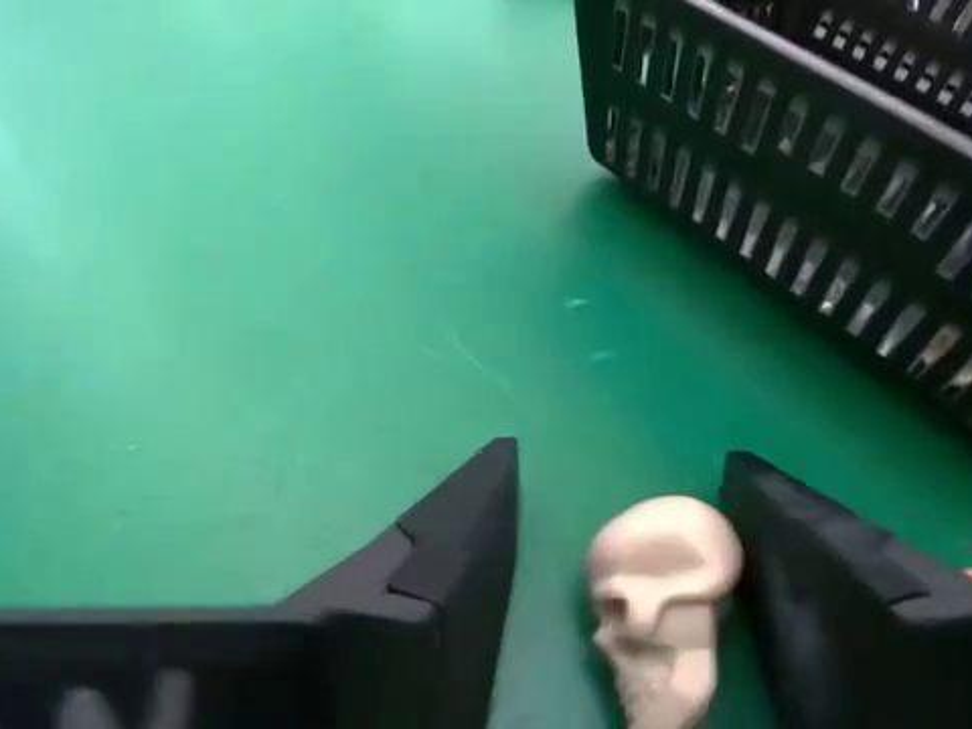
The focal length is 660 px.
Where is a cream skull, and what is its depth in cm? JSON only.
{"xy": [665, 578], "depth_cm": 8.9}
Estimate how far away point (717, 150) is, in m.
0.13
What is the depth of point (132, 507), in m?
0.10
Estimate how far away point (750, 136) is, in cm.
11.9
